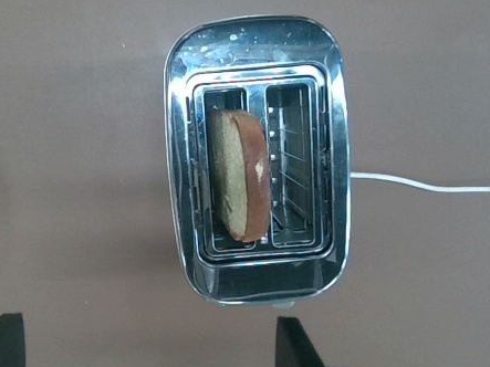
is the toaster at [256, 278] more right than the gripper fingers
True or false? true
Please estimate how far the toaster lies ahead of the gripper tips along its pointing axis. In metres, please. 0.206 m
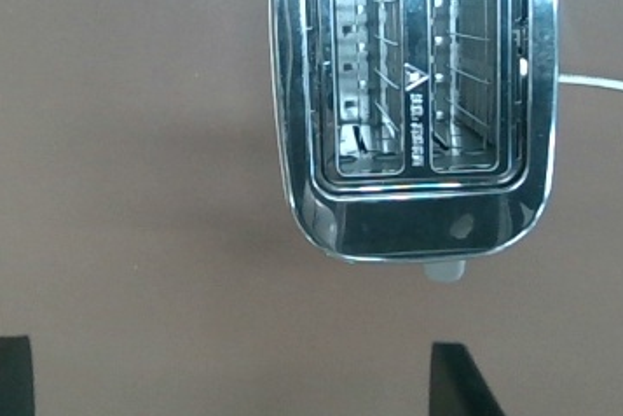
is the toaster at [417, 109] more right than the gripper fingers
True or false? true
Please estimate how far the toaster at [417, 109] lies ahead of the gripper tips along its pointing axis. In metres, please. 0.208 m
